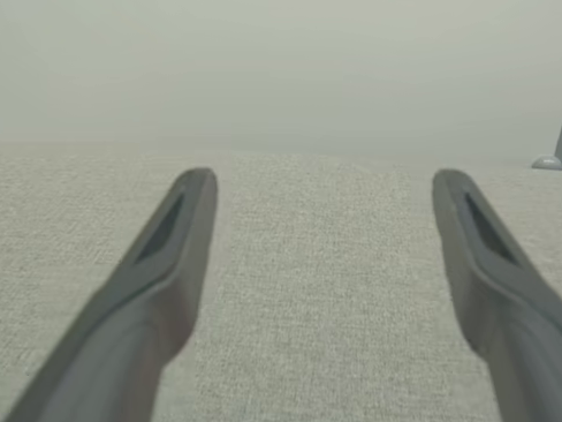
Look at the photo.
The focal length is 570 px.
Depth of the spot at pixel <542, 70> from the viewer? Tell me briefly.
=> Looking through the camera, the spot at pixel <542, 70> is about 64.6 centimeters away.
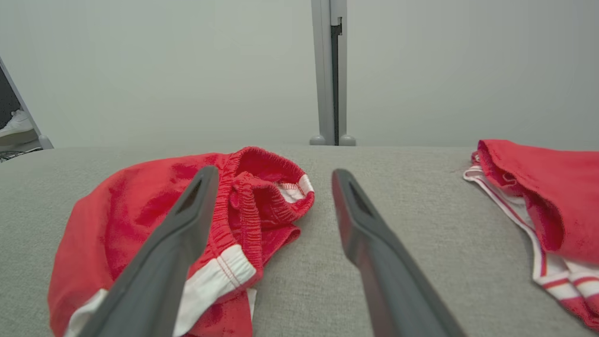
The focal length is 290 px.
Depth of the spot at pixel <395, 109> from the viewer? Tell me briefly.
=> Looking through the camera, the spot at pixel <395, 109> is about 63.7 centimeters away.
